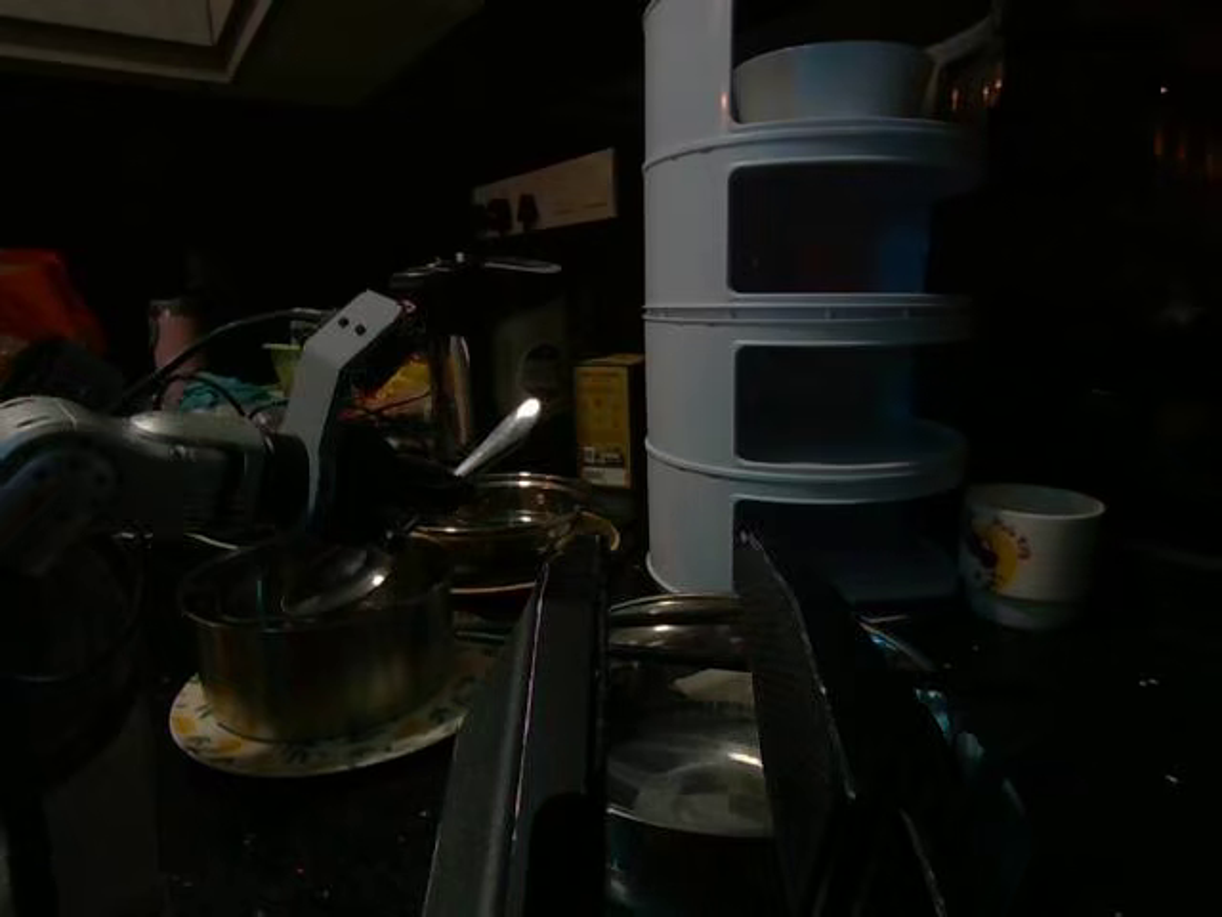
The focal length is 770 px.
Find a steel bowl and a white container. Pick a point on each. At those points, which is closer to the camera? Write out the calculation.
Steel bowl: at (287, 677), depth ≈ 38.4 cm
White container: at (829, 77), depth ≈ 46.6 cm
Depths: 38.4 < 46.6
Answer: steel bowl
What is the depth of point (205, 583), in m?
0.421
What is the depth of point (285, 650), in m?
0.379
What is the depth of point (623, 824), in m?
0.252
